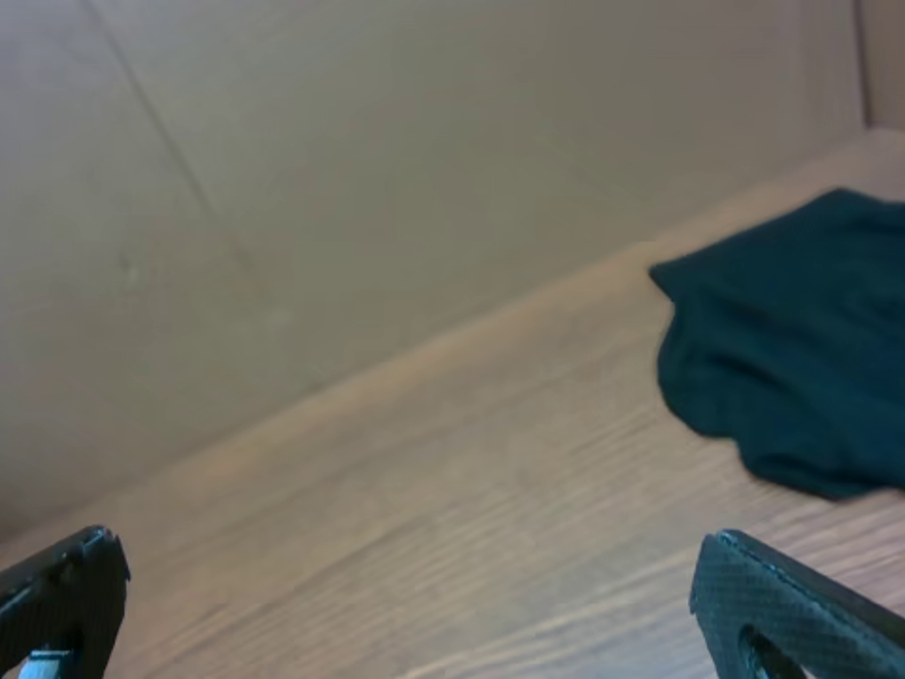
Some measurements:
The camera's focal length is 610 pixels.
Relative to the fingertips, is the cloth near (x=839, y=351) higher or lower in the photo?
higher
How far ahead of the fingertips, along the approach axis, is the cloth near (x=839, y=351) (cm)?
29.9
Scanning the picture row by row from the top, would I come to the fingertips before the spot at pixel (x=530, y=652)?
yes
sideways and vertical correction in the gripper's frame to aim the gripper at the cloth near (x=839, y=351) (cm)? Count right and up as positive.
(28.9, -10.8)
